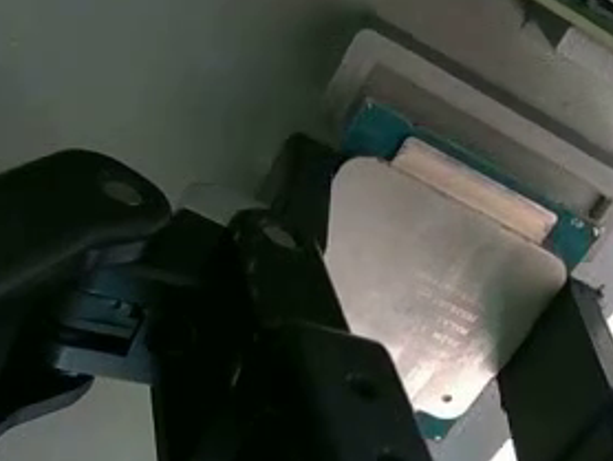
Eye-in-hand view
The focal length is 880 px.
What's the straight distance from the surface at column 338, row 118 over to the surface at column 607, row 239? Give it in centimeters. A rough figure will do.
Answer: 6
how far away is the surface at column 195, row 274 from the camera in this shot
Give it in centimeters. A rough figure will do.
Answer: 11
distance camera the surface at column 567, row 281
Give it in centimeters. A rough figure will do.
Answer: 14
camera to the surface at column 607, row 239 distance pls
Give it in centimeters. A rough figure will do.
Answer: 17
